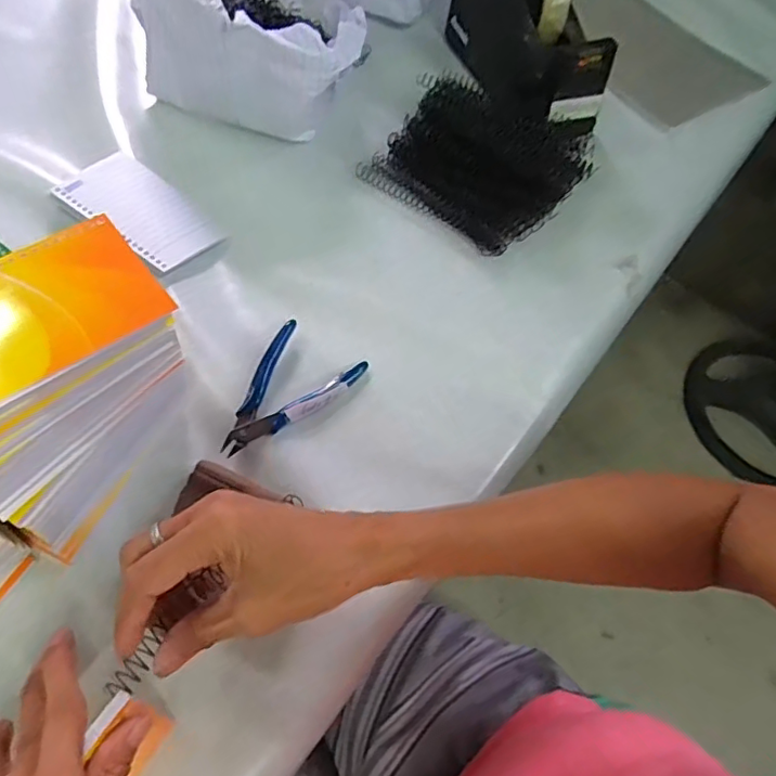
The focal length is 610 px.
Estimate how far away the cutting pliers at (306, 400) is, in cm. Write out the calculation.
Opposite edges: (297, 322), (224, 451)
Physical size across the view ≈ 10.7 cm
Size in pixels = √((297 - 224)² + (451 - 322)²) = 148 px
Distance = focal length × physical size / size in pixels = 610 × 10.7 / 148 = 44.1 cm
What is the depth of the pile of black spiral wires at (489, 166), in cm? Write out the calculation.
Opposite edges: (406, 118), (555, 211)
Physical size across the view ≈ 16.2 cm
Size in pixels = √((555 - 406)² + (211 - 118)²) = 176 px
Distance = focal length × physical size / size in pixels = 610 × 16.2 / 176 = 56.1 cm
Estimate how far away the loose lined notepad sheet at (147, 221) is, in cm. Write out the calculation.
Opposite edges: (83, 169), (199, 255)
Physical size across the view ≈ 12.2 cm
Size in pixels = √((199 - 83)² + (255 - 169)²) = 144 px
Distance = focal length × physical size / size in pixels = 610 × 12.2 / 144 = 51.7 cm
